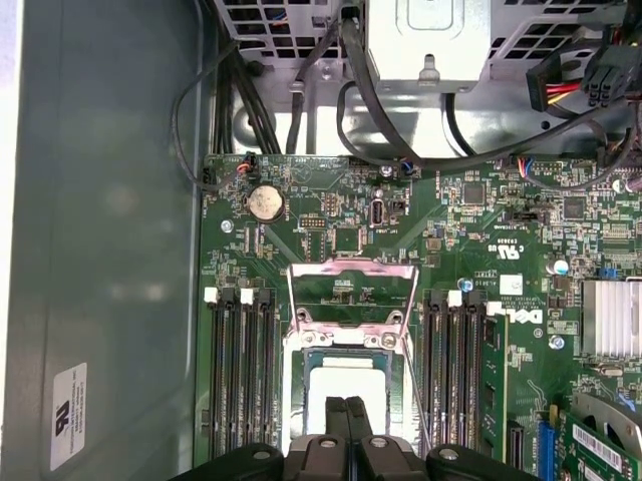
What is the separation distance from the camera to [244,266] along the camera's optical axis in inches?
9.41

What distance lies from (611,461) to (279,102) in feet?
0.848

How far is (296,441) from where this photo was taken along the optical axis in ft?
0.357

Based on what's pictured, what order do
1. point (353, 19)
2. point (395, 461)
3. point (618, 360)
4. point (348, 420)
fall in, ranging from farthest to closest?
1. point (618, 360)
2. point (353, 19)
3. point (348, 420)
4. point (395, 461)

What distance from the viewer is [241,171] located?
222mm

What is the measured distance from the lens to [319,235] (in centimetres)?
23.7

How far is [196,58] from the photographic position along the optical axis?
0.233 m

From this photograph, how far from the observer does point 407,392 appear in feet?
0.753

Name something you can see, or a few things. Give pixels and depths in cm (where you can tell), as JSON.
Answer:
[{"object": "cpu cover", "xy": [352, 266]}, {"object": "green motherboard", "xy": [331, 219], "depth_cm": 23.7}]

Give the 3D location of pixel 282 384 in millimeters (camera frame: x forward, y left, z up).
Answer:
(234, 23, -82)

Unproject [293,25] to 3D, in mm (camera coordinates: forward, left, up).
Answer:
(213, 15, 119)

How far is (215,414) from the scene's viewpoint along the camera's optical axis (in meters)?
0.234

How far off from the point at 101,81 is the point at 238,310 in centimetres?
13.6

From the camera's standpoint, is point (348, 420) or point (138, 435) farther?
point (138, 435)

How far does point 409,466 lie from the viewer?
94 millimetres

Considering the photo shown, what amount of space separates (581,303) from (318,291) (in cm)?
15.3

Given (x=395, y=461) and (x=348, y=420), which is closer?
(x=395, y=461)

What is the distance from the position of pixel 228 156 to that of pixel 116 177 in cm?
9.5
